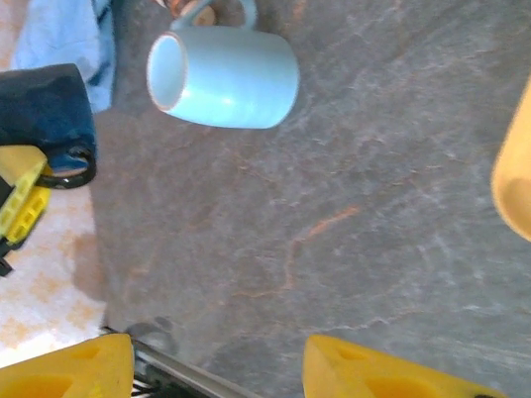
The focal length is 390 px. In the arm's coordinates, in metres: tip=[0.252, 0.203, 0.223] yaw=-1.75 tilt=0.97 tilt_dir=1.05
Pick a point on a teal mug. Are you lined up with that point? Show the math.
Teal mug: at (221, 76)
Spot straight below the gripper: (518, 231)
Offset right in the image ≈ -0.166 m
Offset up in the image ≈ 0.096 m
Image right, in the arm's axes = (cos(yaw), sin(yaw)) = (cos(-1.75), sin(-1.75)) = (-0.178, -0.984)
Image up, in the arm's axes = (-sin(yaw), cos(yaw)) = (0.984, -0.178)
Move = offset right · image right + offset up · image up = -0.166 · (-0.178, -0.984) + 0.096 · (0.984, -0.178) = (0.124, 0.146) m
New position = tip + move = (0.252, 0.203) + (0.124, 0.146) = (0.376, 0.349) m
Distance to move = √(0.124² + 0.146²) = 0.192 m
Lined up (within 0.02 m)? 0.192 ≥ 0.02, so no
